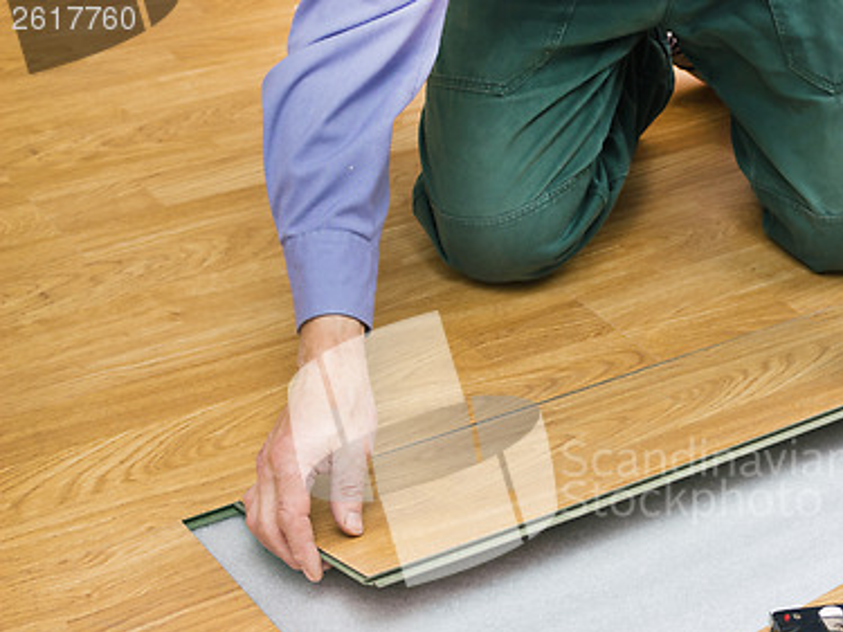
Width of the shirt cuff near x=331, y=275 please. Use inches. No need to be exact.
4 inches.
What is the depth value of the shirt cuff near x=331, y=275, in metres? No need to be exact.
1.51 metres.
